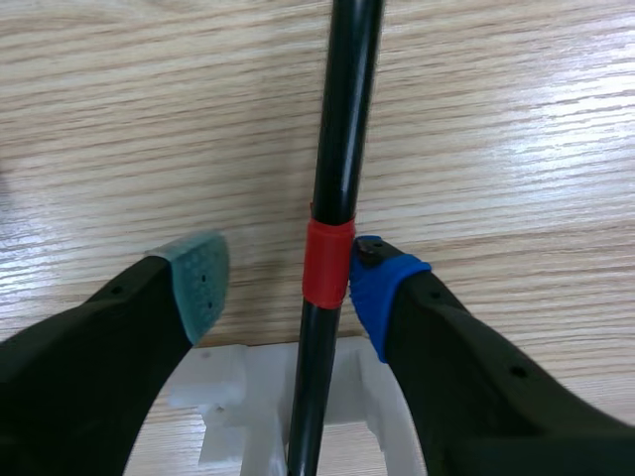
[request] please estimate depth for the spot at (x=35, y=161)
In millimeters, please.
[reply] approx. 120 millimeters
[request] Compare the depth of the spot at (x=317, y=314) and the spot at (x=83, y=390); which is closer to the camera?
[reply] the spot at (x=83, y=390)
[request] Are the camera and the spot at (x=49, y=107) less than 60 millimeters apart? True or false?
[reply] false
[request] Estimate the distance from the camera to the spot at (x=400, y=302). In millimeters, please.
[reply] approx. 78 millimeters
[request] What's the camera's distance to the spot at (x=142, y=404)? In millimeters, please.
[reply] approx. 76 millimeters
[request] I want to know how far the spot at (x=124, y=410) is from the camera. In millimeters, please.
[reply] approx. 70 millimeters
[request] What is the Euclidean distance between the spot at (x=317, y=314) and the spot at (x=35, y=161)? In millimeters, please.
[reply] approx. 101 millimeters
